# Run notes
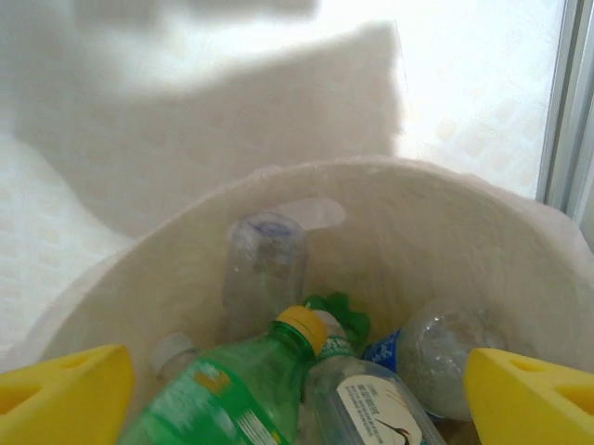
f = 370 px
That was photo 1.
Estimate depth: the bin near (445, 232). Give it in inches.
8.1 inches
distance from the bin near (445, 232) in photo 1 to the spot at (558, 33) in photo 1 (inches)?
10.8 inches
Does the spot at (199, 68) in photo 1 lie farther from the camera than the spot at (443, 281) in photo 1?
yes
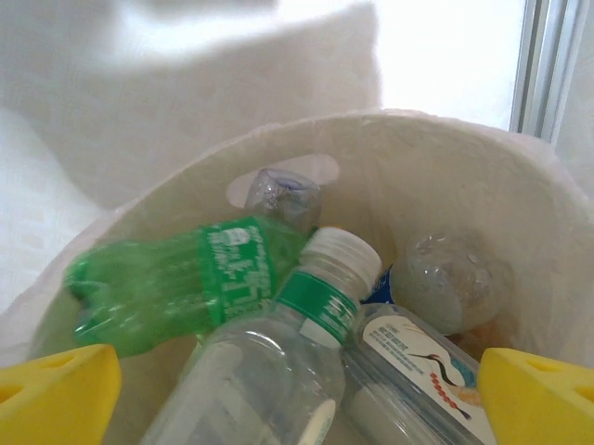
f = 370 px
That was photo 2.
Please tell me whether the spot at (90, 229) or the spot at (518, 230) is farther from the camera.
the spot at (90, 229)
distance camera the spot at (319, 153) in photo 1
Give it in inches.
15.6 inches
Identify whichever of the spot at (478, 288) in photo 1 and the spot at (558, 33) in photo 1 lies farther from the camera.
the spot at (558, 33) in photo 1
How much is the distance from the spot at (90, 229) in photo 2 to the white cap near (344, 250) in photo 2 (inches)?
6.4 inches
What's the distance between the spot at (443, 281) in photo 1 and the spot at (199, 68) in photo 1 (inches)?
10.6 inches
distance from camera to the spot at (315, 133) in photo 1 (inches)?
15.0 inches
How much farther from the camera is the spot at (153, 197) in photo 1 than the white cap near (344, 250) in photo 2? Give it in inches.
9.7 inches
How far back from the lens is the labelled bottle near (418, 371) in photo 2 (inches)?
6.6 inches
